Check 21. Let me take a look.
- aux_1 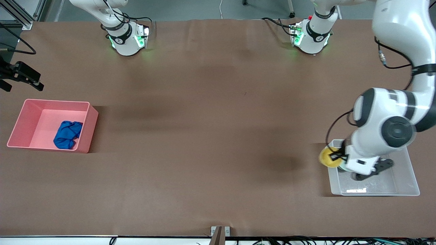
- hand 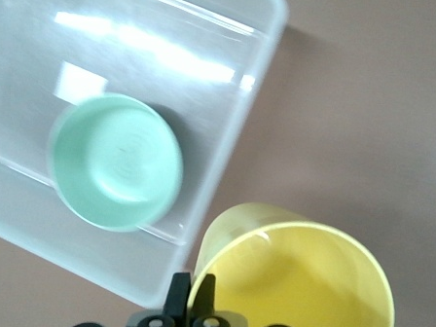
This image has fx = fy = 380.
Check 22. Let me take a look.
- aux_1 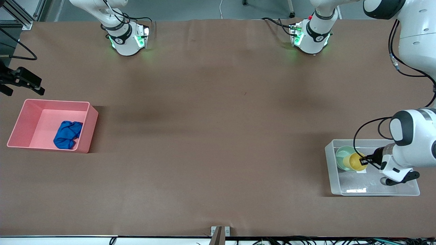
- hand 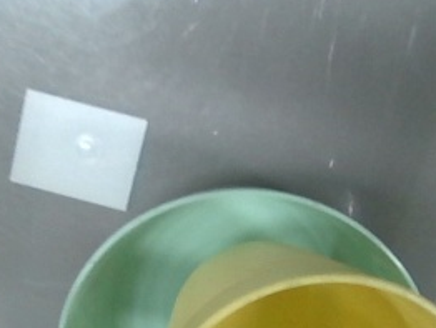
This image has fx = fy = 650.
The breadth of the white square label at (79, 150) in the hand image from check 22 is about 1.8 in.
